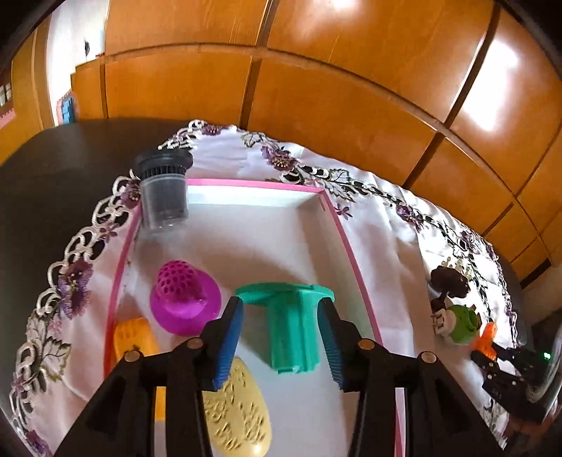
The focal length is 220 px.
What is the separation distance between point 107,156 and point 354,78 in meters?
0.43

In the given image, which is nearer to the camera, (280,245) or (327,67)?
(280,245)

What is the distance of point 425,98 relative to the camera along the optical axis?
0.864 ft

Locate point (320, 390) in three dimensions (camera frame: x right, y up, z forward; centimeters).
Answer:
(3.1, -10.8, 13.4)

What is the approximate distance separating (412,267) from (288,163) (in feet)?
0.76

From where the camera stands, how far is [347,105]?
0.32 meters

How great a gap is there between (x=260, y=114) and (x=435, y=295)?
1.372 ft

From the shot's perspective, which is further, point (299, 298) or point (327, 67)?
point (327, 67)

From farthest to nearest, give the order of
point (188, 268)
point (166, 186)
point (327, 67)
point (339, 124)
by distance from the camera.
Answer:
point (339, 124) → point (327, 67) → point (166, 186) → point (188, 268)

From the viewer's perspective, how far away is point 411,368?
63 mm

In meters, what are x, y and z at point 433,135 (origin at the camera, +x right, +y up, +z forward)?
(0.318, 0.226, 0.316)

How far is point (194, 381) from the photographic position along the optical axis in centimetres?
5.6

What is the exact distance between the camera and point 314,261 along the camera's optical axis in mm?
205

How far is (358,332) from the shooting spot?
85mm

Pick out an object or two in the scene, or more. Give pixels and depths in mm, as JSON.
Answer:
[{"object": "pink-rimmed tray", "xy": [316, 246], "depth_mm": 216}, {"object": "teal spool", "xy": [293, 327], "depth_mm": 123}]

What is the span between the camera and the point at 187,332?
0.14m

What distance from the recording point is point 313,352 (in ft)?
0.40

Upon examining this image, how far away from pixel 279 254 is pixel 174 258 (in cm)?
9.5
